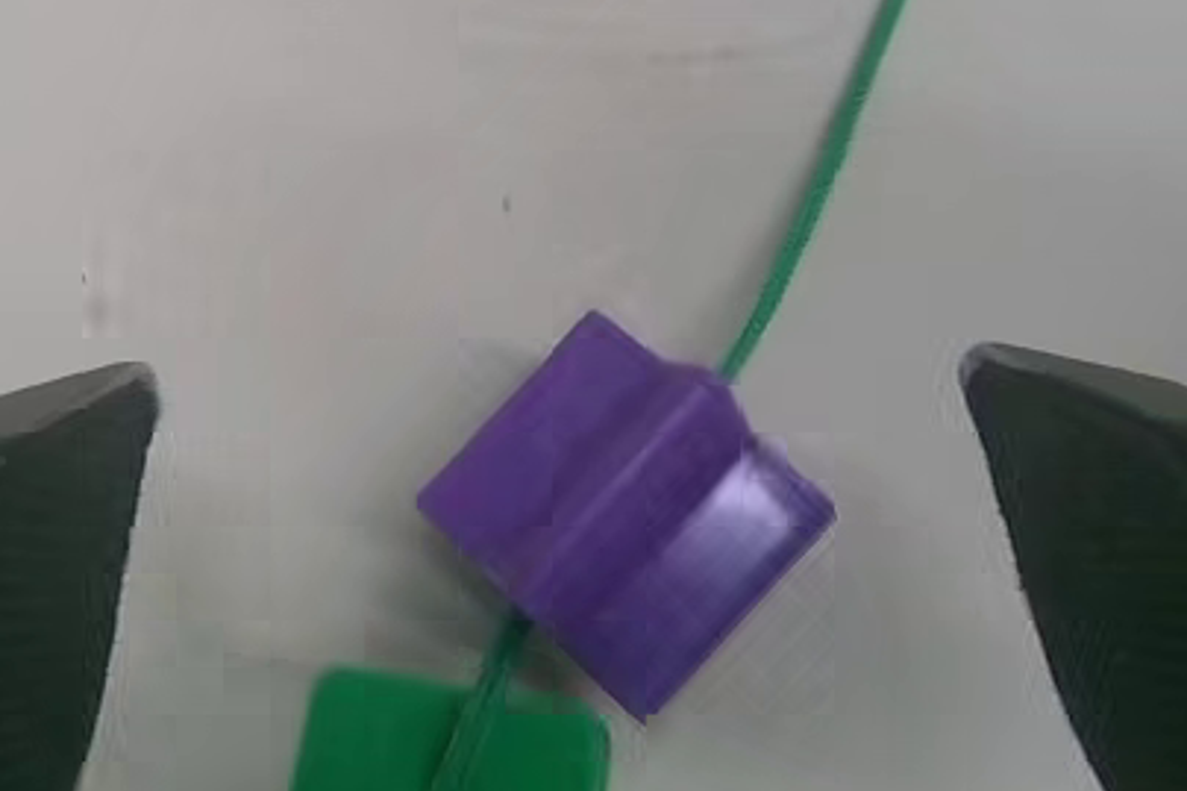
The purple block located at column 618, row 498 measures 3.0 cm across.
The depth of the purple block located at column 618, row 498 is 10.5 cm.
